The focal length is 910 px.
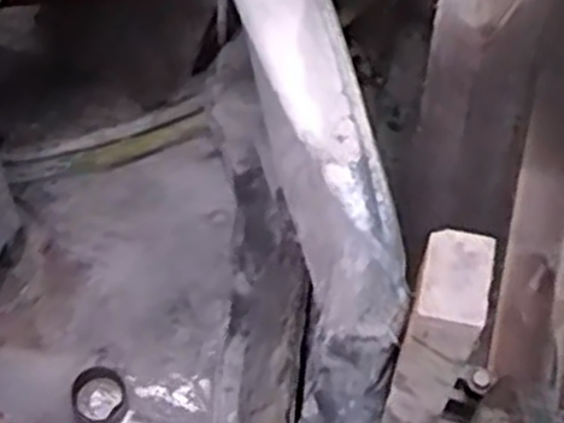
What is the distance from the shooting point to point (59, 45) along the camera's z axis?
1.548 metres

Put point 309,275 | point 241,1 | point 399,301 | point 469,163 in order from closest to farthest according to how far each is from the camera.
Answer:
point 399,301
point 241,1
point 469,163
point 309,275

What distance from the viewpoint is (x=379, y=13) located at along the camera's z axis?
4.973ft

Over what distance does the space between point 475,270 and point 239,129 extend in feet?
2.745

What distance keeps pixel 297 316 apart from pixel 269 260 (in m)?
0.176

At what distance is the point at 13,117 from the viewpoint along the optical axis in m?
1.441

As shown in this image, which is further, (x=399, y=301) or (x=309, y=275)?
(x=309, y=275)

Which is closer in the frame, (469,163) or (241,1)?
(241,1)

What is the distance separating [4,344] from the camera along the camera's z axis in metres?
1.338

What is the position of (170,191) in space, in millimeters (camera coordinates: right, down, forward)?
(-179, -32, 1465)

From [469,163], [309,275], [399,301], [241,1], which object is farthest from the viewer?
[309,275]

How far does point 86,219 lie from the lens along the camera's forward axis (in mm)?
1431

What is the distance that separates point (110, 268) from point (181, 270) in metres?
0.112

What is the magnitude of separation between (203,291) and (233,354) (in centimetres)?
11.9

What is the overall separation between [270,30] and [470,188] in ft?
1.029

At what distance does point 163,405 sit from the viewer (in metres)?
1.295

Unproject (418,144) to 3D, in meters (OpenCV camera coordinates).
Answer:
(0.158, -0.077, 1.082)

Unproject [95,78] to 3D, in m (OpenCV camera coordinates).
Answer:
(-0.314, -0.222, 1.547)

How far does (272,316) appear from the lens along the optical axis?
4.242 feet

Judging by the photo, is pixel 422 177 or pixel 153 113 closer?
pixel 422 177

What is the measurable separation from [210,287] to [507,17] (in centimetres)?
68.9

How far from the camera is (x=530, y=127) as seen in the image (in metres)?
1.041

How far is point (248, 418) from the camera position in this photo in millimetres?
1273
